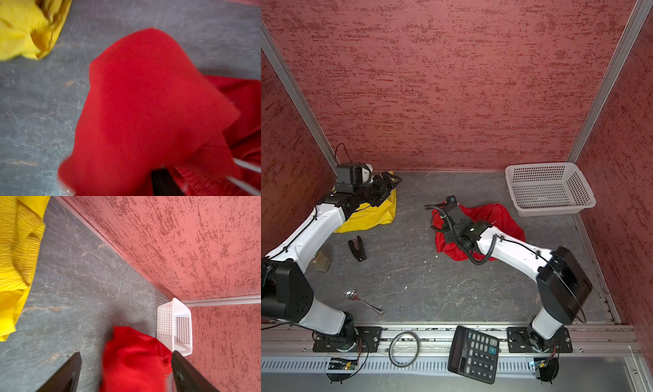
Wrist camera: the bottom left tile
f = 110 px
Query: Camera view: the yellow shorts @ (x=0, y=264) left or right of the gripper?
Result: left
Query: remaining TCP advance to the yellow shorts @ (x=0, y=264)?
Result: 4.2 in
